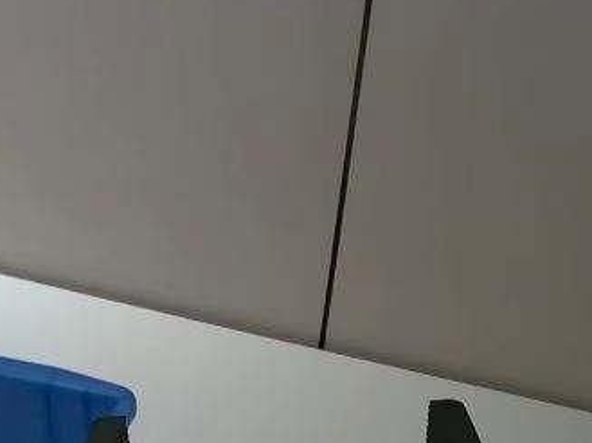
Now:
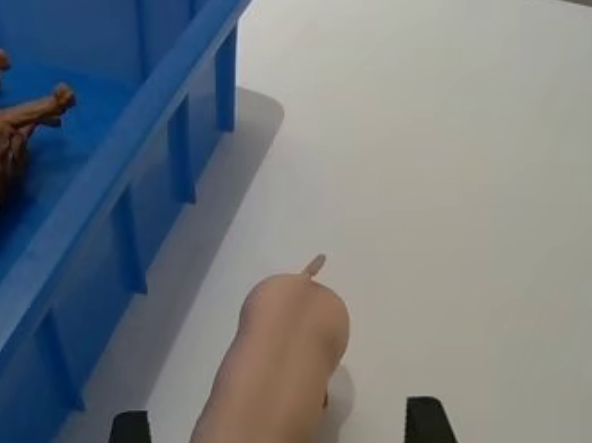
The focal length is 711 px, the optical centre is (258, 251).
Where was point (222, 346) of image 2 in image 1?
out of view
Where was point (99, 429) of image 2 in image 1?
out of view
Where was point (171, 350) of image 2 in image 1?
out of view
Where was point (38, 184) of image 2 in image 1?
out of view
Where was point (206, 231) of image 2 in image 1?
out of view
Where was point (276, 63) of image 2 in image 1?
[160, 440]
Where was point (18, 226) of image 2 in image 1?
out of view
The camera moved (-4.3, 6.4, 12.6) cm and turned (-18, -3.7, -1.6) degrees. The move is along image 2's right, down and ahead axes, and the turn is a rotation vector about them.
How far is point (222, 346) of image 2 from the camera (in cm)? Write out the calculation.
In image 1: out of view, so can't triangulate
Depth by eye ≈ 23.1 cm
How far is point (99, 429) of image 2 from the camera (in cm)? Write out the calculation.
In image 1: out of view, so can't triangulate
Depth by eye ≈ 20.8 cm
